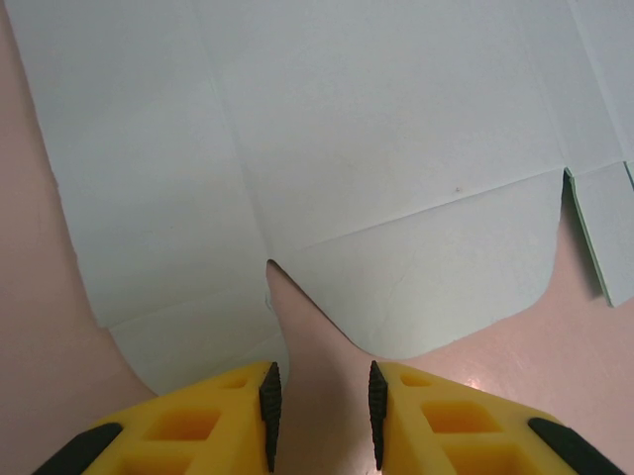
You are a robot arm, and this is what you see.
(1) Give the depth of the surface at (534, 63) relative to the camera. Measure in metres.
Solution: The distance between the lens and the surface at (534, 63) is 0.14 m.
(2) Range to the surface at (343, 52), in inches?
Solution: The range from the camera to the surface at (343, 52) is 5 in.
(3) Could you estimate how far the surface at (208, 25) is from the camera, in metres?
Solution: The surface at (208, 25) appears at a camera distance of 0.10 m.
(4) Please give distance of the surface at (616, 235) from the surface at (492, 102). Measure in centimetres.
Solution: distance from the surface at (616, 235) to the surface at (492, 102) is roughly 7 cm
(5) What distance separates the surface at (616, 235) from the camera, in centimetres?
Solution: In camera coordinates, the surface at (616, 235) has a depth of 14 cm.
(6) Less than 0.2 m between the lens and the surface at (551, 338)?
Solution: yes
